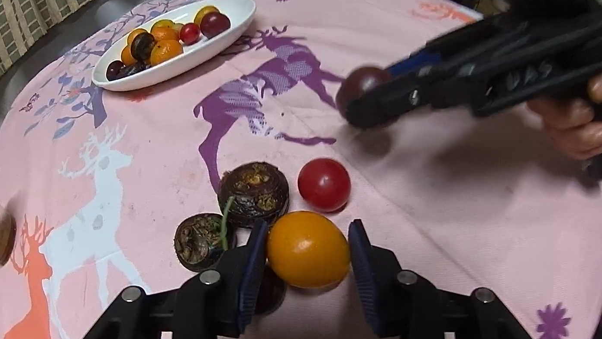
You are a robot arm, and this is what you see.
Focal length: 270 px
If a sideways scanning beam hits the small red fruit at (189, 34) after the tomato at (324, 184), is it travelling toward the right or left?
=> left
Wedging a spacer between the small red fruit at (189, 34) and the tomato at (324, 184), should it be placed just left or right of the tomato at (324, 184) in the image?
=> left
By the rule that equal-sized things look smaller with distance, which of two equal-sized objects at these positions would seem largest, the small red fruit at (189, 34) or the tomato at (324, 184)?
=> the tomato
